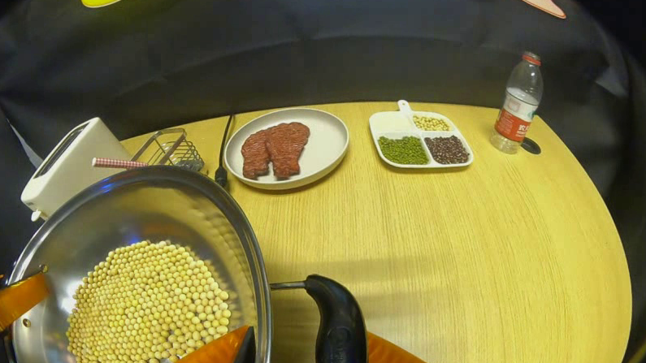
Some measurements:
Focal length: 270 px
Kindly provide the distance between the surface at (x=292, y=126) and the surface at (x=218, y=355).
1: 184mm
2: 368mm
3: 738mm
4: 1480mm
2
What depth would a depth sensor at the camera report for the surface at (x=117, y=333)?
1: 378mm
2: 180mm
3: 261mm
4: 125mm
4
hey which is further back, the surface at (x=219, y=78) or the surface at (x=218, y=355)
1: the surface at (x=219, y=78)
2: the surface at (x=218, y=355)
1
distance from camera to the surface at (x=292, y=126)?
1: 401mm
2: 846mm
1
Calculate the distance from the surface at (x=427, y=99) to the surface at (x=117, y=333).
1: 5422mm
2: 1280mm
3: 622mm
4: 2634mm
3
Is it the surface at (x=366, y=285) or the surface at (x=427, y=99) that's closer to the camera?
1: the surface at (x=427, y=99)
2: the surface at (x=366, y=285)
2
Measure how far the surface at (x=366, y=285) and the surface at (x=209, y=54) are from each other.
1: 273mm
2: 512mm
2
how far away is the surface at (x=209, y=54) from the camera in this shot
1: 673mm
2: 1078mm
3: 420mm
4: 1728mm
3
